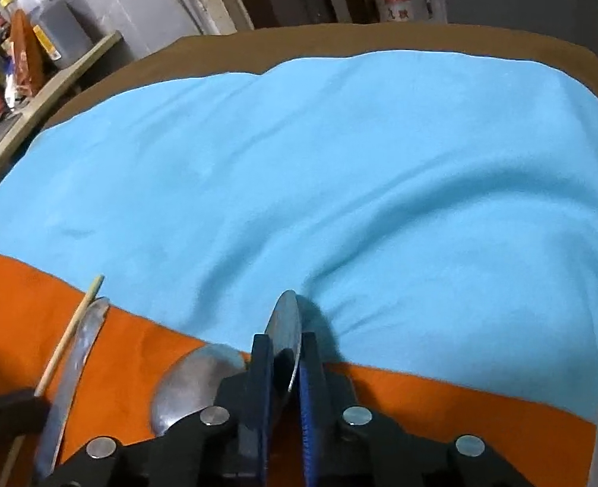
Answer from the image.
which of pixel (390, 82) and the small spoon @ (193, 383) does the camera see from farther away Pixel (390, 82)
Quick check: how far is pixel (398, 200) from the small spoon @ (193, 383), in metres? 0.098 metres
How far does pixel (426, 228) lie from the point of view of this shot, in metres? 0.124 metres
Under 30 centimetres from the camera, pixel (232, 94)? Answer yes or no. Yes
